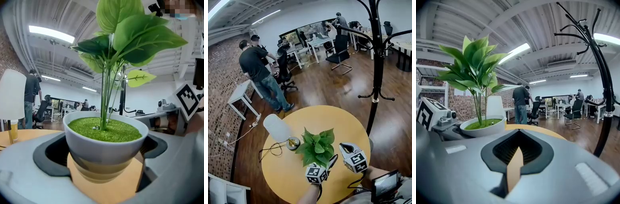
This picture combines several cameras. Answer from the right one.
When the spot at pixel (519,78) and the spot at pixel (483,110) are compared by distance to the camera, the closer is the spot at pixel (483,110).
Of the spot at pixel (550,68) and the spot at pixel (525,57), the camera is closer to the spot at pixel (525,57).
The spot at pixel (483,110) and the spot at pixel (519,78) are 2.89m apart.
In this image, the depth of the spot at pixel (562,66) is roughly 2.27m.
